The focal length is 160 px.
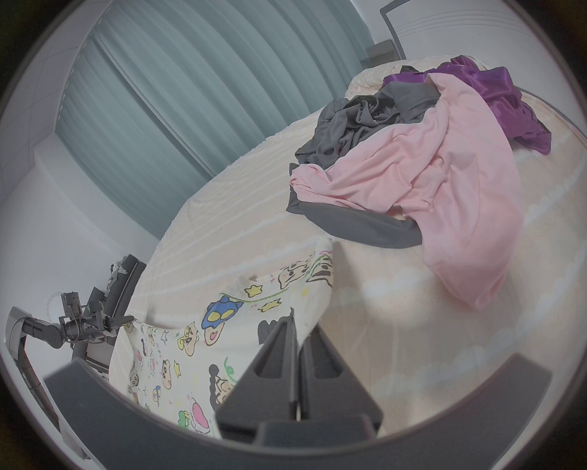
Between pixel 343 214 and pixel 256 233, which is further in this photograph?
pixel 256 233

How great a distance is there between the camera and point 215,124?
1031 millimetres

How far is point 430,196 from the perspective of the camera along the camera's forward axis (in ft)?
0.365

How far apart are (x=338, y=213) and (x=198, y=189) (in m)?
1.672

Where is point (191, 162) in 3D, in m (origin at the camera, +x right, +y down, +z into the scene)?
(-0.933, -0.669, 1.226)

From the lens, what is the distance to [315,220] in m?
0.203

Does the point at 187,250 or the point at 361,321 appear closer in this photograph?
the point at 361,321

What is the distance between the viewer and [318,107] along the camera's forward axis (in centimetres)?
99.0

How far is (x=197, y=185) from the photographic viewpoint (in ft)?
4.595

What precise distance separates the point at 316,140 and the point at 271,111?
3.497 feet

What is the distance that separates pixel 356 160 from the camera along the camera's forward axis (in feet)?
0.476

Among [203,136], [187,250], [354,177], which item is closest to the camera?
[354,177]

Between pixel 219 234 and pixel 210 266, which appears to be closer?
pixel 210 266

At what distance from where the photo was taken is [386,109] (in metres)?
0.169

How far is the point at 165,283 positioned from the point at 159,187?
1.570m

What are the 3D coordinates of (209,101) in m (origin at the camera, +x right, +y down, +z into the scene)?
(-0.637, -1.015, 0.898)

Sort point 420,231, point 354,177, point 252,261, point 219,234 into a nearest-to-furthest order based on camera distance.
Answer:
point 420,231 → point 354,177 → point 252,261 → point 219,234

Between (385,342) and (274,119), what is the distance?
1.366 metres

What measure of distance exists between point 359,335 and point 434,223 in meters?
0.104

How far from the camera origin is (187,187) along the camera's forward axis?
1.402m

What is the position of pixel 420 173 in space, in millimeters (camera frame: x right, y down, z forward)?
(117, -56, 115)

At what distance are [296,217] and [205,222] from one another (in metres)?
0.389

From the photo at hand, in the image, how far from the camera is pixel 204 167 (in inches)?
50.40
